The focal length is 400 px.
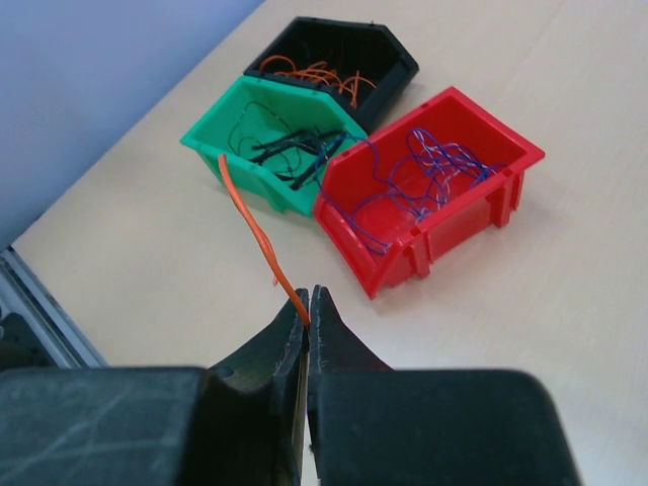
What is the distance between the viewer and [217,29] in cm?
75.4

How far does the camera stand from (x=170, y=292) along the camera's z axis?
17.96 inches

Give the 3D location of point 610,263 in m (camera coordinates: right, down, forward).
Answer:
(0.238, 0.015, 0.331)

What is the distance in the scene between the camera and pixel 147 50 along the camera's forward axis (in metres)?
0.68

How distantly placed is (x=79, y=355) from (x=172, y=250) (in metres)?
0.16

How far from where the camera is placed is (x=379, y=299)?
37.7cm

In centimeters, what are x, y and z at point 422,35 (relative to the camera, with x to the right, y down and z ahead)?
(13.6, -29.5, 55.8)

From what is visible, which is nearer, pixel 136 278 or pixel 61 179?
pixel 136 278

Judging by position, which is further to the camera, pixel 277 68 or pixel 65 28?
pixel 65 28

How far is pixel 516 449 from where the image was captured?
0.03 metres

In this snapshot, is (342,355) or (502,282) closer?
(342,355)

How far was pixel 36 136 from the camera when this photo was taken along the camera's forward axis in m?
0.61

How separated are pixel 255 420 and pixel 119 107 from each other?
0.76m

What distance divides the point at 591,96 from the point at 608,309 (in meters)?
0.24

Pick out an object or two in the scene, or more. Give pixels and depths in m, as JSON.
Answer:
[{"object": "green bin", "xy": [243, 167], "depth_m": 0.411}, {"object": "red bin", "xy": [444, 243], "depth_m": 0.361}, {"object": "black bin", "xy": [394, 66], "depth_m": 0.476}]

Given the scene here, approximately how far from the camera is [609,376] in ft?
0.95

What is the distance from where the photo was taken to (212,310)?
1.399ft

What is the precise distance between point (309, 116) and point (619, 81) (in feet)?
1.10
